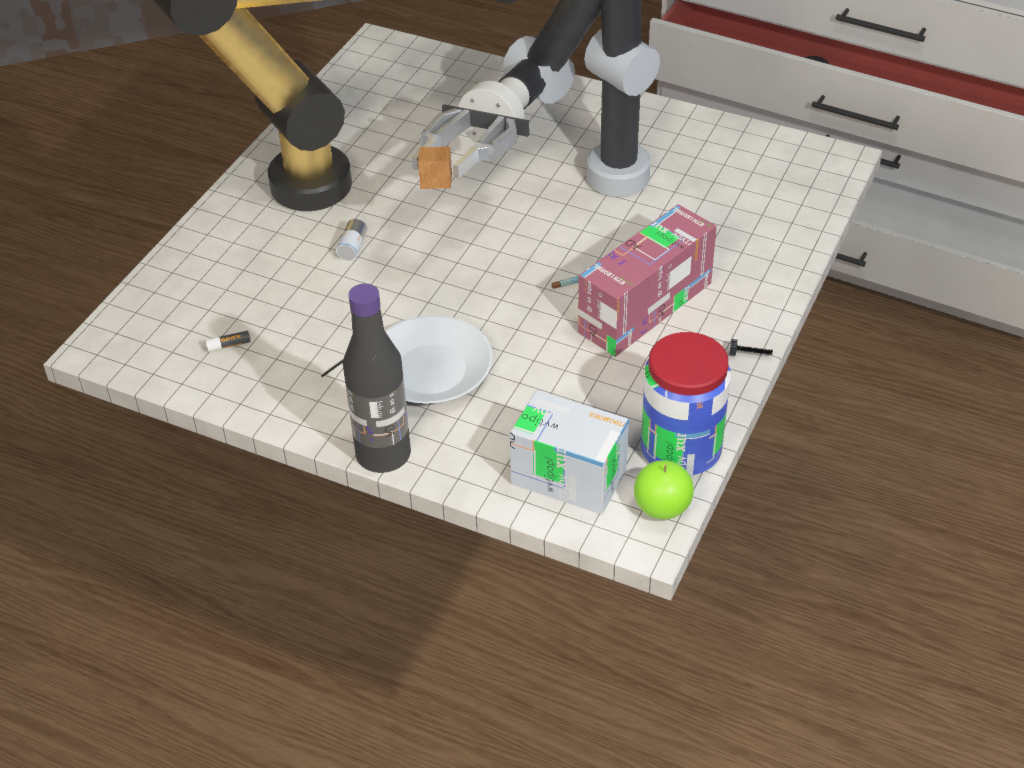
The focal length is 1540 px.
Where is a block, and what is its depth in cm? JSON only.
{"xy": [435, 167], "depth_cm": 171.4}
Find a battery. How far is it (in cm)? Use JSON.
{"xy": [228, 340], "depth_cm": 177.3}
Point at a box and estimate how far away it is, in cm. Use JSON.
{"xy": [645, 279], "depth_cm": 171.6}
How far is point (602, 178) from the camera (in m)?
1.940
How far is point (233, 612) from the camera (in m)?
2.674
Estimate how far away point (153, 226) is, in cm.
340.7
